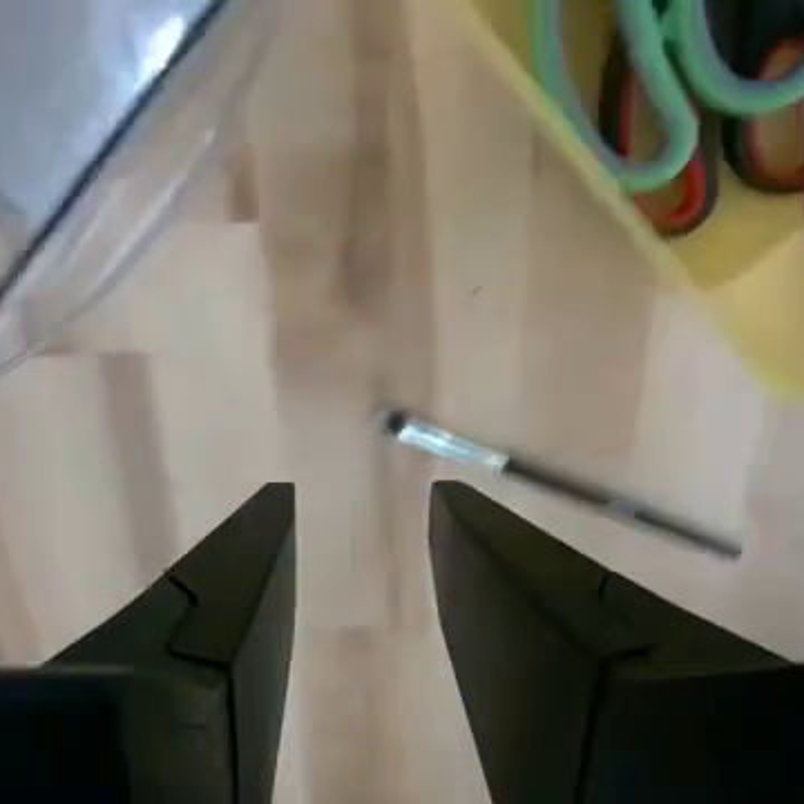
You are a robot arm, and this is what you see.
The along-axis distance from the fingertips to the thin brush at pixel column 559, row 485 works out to 6.0 in.
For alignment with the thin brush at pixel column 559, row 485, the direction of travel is right.
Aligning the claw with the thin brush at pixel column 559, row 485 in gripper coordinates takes 3.3 in right and 2.8 in down.
